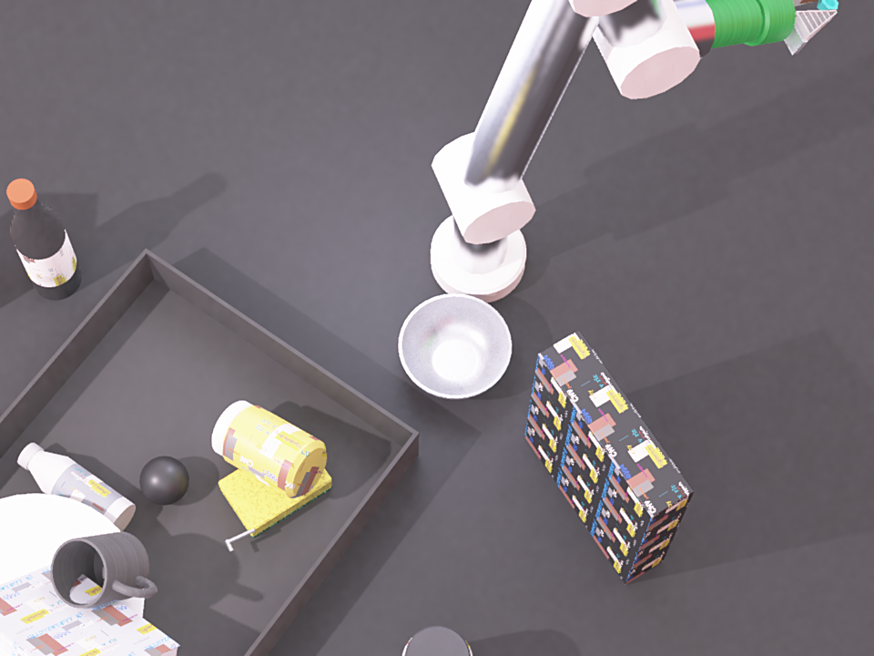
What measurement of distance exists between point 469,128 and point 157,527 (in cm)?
64.3

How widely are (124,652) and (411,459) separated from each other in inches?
16.50

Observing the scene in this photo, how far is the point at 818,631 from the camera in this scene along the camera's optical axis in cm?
209.5

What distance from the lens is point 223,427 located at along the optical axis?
82.78 inches

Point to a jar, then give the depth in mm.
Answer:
[269,449], 2072 mm

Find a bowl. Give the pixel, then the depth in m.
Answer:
(454, 346), 2.223 m

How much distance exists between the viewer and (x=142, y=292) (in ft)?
7.37

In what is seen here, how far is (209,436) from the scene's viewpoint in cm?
217.5

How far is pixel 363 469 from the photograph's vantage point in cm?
216.1

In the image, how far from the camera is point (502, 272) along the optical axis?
2229 mm

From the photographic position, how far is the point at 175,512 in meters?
2.14

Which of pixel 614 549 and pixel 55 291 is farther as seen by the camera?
pixel 55 291

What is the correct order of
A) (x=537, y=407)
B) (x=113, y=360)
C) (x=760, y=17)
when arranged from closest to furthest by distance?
1. (x=760, y=17)
2. (x=537, y=407)
3. (x=113, y=360)

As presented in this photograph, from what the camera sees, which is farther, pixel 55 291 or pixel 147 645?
pixel 55 291

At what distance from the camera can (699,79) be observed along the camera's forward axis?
237.9 cm

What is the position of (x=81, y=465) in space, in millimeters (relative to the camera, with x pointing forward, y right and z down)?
(2160, -417, 161)

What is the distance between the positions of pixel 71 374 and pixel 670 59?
826 mm

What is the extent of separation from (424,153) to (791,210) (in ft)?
1.53

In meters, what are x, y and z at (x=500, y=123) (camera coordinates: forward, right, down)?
(1.937, 0.067, -0.215)
